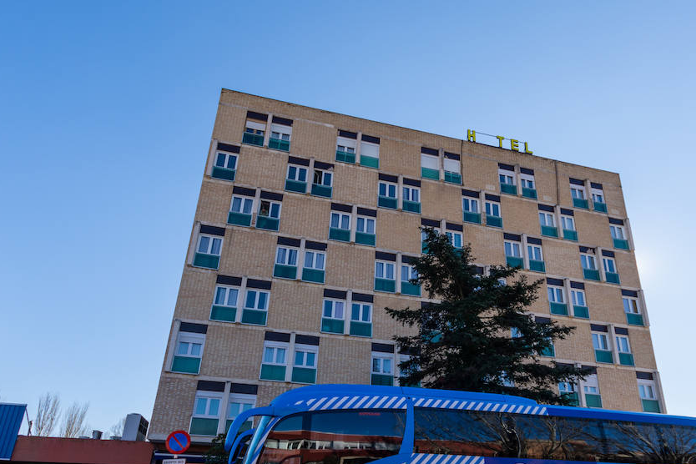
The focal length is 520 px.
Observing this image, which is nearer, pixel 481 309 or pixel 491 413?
pixel 491 413

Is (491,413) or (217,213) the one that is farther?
(217,213)

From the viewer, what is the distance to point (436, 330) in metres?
21.4

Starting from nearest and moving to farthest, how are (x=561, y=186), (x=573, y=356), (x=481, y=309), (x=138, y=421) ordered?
(x=481, y=309)
(x=138, y=421)
(x=573, y=356)
(x=561, y=186)

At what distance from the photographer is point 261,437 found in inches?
355

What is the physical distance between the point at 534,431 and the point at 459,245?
22.3m

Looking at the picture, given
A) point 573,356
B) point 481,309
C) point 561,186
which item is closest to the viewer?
point 481,309

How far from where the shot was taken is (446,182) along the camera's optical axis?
111 feet

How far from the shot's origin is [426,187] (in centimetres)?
3321

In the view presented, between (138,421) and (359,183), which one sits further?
(359,183)

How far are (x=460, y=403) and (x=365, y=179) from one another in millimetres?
23833

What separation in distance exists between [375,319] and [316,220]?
21.8 ft

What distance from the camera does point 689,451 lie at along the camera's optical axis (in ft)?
32.8

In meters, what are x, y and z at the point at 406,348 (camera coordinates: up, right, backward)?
(-4.82, 2.46, -20.85)

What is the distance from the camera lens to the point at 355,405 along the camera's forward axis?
30.1 feet

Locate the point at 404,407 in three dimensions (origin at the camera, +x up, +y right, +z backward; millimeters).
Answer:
(-3273, 1060, -9293)

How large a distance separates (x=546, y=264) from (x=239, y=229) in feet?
61.7

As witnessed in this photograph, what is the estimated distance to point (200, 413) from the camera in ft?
77.3

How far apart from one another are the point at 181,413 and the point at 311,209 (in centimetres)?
1296

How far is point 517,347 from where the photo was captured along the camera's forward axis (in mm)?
18815

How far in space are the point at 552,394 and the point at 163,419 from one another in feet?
54.6

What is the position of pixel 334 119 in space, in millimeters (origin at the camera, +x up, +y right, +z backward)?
(7019, -730, -34140)

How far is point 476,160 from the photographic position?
3545 centimetres
